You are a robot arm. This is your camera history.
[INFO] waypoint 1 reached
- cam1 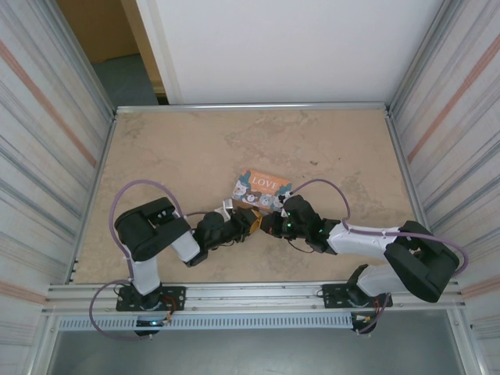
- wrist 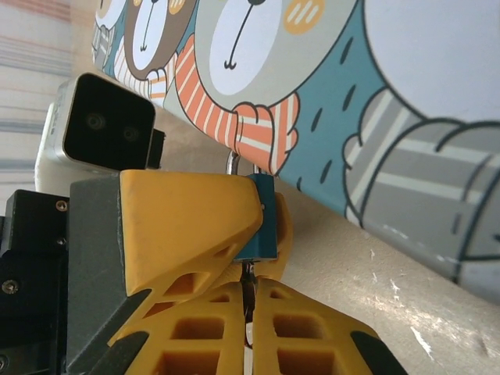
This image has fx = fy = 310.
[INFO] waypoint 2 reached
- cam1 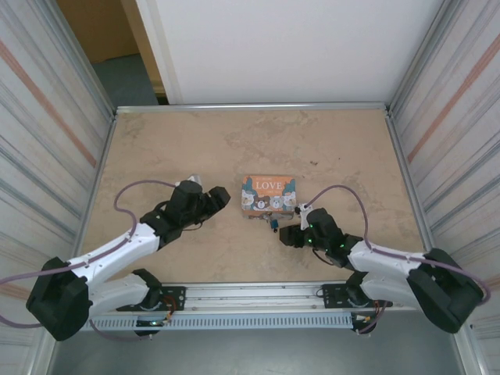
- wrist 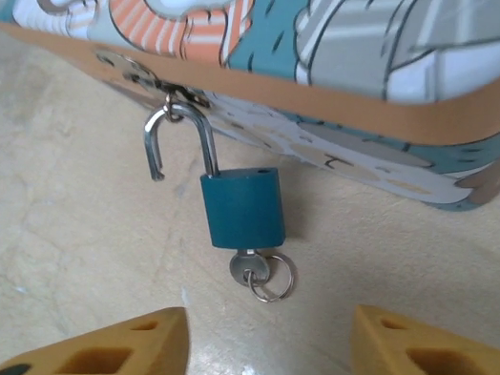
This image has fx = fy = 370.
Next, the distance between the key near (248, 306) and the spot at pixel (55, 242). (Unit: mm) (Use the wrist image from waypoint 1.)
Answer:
80 millimetres
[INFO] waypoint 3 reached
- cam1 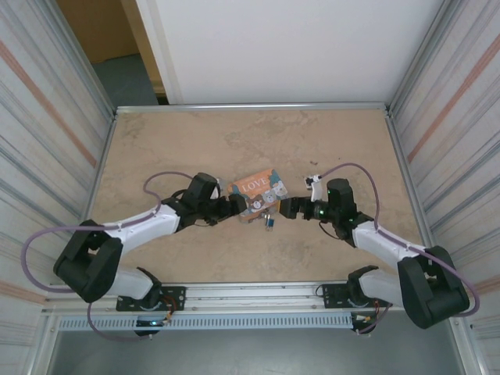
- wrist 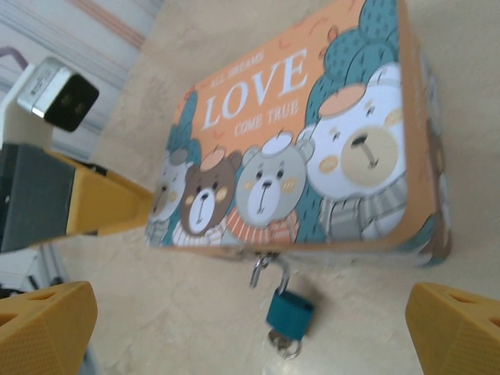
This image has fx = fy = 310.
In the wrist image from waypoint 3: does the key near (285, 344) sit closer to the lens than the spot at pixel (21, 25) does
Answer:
yes
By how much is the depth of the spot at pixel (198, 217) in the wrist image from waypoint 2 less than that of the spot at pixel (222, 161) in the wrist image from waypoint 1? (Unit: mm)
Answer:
51 millimetres
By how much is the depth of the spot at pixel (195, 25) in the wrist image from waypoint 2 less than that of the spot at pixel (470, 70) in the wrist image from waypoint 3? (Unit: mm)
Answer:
97 millimetres
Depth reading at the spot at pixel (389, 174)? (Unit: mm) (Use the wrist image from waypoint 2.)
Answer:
94 millimetres
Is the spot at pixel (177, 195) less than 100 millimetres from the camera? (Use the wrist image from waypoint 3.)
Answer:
no
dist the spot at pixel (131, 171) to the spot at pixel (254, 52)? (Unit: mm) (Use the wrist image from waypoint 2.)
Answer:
131 millimetres
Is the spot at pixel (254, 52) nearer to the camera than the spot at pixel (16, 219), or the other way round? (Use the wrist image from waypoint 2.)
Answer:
the spot at pixel (254, 52)
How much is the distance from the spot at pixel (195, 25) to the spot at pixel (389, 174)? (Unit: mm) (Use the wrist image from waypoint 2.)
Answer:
58 millimetres
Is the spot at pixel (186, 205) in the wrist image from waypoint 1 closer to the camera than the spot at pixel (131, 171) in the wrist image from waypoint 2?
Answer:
yes
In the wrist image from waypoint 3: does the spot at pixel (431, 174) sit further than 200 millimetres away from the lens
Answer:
no
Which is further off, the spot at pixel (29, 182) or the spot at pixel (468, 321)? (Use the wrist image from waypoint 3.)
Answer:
the spot at pixel (29, 182)
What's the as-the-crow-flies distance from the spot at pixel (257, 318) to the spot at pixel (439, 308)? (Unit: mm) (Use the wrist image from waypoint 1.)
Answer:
75 millimetres
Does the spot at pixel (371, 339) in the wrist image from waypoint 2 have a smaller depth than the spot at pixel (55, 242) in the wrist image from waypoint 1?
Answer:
yes
